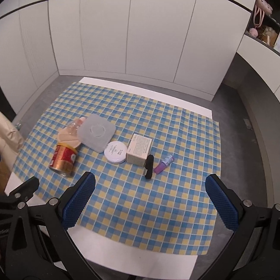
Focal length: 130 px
The translucent square container at (96, 131) — depth?
Answer:
Roughly 309 mm.
please estimate depth for the beige carton at (139, 150)
Answer:
The depth is 274 mm.
distance camera the purple tube at (164, 164)
Answer:
That's 298 mm.
What distance separates the white round compact at (115, 152) from the camera?
Answer:
The depth is 306 mm.
